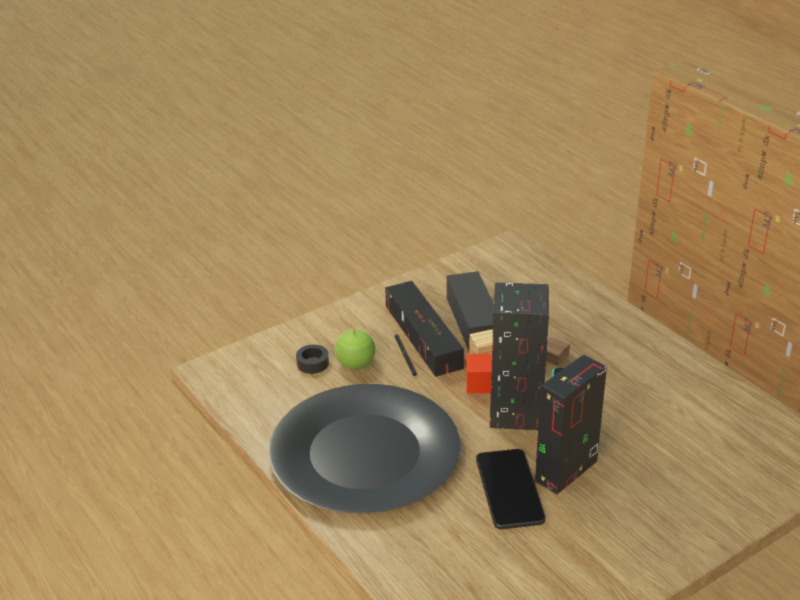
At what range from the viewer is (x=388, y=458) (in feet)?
5.376

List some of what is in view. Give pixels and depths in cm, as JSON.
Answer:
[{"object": "block", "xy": [556, 351], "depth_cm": 180.0}]

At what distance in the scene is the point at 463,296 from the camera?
1.883 m

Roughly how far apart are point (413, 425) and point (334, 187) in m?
2.306

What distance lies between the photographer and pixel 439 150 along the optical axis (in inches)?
162.04

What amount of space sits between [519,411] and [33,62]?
372.4 centimetres

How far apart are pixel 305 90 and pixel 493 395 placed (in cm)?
307.0

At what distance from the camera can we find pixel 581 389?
1.506m

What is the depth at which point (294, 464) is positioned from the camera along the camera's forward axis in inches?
63.88

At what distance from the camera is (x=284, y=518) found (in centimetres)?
268.0

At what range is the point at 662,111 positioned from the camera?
285.3 cm

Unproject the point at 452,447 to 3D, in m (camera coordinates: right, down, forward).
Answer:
(0.073, 0.205, 1.639)

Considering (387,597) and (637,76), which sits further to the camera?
(637,76)

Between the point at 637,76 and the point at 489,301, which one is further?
the point at 637,76

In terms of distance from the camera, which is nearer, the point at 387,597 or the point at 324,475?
the point at 387,597

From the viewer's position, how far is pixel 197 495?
274.6 centimetres

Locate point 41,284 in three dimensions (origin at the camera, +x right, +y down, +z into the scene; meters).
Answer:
(-1.058, -0.046, 3.478)

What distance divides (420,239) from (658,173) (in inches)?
36.23
